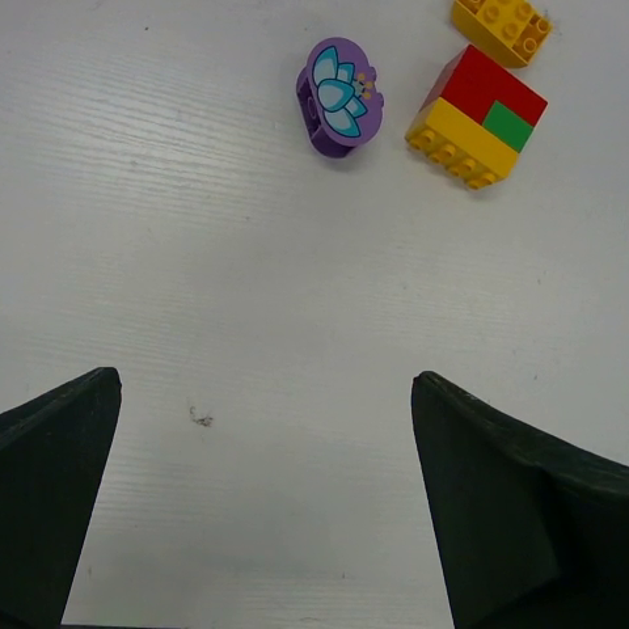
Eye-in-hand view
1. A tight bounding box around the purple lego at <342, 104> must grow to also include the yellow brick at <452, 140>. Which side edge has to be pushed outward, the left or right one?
right
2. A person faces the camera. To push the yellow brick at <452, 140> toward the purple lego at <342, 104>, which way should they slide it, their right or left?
right
